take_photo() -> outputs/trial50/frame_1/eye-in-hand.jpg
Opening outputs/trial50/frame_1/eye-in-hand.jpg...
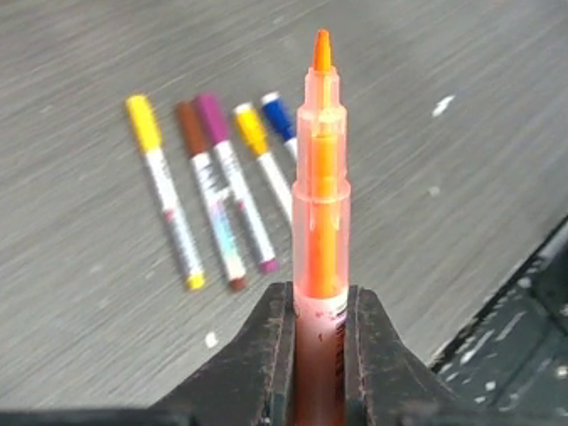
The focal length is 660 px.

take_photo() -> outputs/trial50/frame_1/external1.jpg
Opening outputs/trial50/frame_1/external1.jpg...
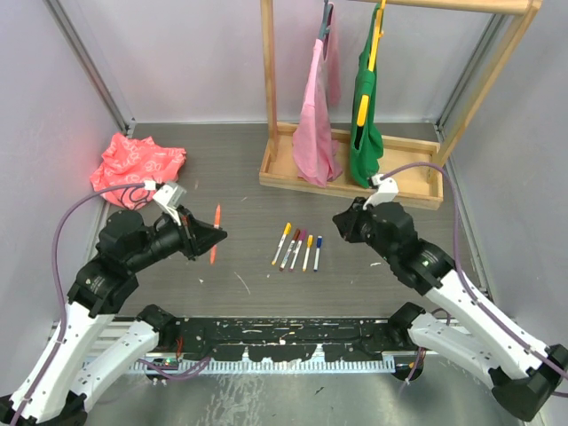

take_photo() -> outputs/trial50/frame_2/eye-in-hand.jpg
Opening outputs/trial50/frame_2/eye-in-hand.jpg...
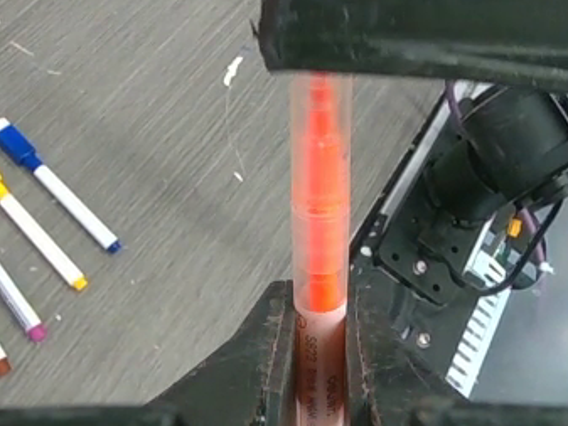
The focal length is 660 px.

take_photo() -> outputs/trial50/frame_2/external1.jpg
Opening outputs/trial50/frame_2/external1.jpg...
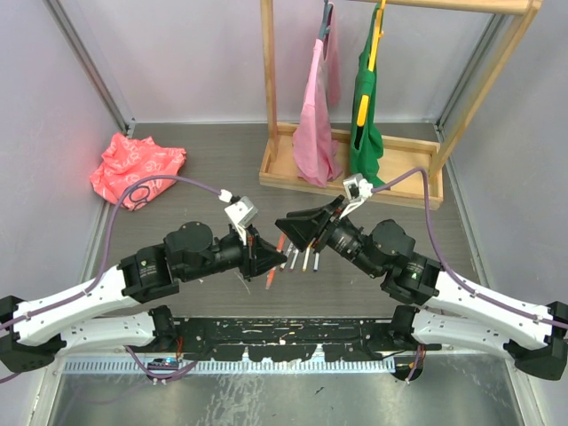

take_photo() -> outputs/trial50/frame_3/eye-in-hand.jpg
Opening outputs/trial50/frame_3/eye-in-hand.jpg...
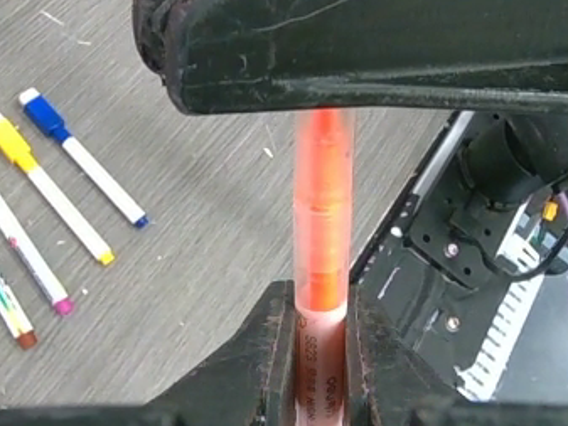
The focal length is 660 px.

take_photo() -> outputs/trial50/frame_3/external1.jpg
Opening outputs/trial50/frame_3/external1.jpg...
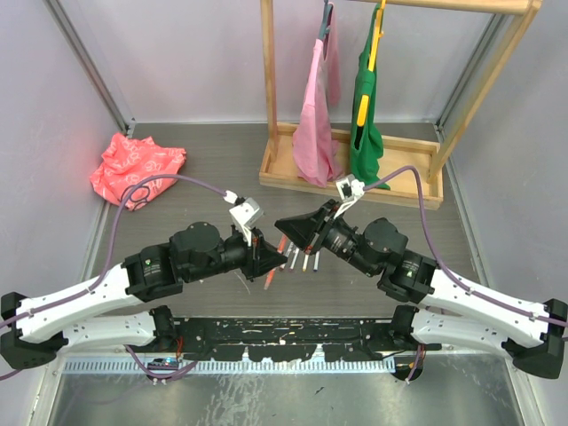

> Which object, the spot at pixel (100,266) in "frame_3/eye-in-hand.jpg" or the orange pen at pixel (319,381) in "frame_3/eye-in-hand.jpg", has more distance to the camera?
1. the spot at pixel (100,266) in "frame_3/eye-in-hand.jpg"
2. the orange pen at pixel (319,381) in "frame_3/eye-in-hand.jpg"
1. the spot at pixel (100,266) in "frame_3/eye-in-hand.jpg"
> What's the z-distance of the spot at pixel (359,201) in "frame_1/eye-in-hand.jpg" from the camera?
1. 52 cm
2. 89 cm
1. 52 cm
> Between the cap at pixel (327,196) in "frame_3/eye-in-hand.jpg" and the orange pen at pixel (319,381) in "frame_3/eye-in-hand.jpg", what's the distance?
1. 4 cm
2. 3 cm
1. 4 cm
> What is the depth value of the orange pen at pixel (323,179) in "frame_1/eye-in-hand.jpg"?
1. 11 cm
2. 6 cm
1. 11 cm
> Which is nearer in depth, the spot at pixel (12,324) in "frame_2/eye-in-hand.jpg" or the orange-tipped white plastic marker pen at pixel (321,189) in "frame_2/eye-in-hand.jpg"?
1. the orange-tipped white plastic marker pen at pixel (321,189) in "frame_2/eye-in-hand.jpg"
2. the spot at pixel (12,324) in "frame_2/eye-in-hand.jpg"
1. the orange-tipped white plastic marker pen at pixel (321,189) in "frame_2/eye-in-hand.jpg"
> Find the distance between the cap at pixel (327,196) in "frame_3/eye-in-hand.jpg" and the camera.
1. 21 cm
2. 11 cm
2. 11 cm
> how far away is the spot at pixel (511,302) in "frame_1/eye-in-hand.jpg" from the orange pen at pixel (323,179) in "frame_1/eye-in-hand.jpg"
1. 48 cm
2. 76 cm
1. 48 cm
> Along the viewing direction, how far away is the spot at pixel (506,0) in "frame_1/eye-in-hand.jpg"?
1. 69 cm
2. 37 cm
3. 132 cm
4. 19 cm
1. 69 cm
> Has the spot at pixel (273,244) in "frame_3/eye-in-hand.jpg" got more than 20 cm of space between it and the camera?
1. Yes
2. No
1. Yes
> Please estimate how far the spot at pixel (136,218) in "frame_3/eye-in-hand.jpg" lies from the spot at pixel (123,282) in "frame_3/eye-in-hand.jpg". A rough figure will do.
4 cm
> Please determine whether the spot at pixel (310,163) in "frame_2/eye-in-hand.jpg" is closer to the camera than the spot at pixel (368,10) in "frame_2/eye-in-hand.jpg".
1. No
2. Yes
1. No
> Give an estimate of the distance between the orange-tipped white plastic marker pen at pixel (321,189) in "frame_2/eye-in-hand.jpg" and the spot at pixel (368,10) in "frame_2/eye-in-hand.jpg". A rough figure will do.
4 cm
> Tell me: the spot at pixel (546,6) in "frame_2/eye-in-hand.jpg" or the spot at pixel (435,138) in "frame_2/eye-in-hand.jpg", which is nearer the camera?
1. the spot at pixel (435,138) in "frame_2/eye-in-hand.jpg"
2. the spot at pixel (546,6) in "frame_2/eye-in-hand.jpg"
2. the spot at pixel (546,6) in "frame_2/eye-in-hand.jpg"
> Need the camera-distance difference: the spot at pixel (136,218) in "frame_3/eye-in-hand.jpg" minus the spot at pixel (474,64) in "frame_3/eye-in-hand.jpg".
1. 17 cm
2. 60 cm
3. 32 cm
3. 32 cm
